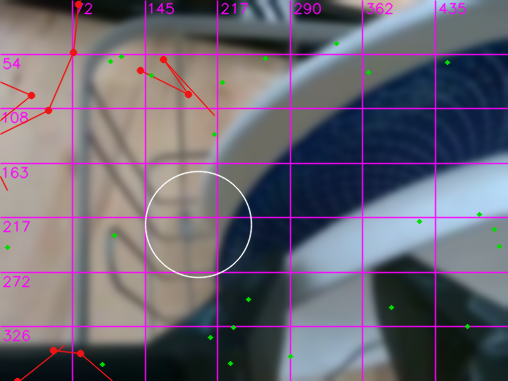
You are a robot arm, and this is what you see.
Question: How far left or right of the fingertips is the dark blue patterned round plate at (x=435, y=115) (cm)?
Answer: 3.7 centimetres right

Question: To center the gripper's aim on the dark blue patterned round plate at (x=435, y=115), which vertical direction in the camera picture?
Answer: Up

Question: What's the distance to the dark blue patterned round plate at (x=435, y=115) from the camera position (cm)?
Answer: 12.9 centimetres

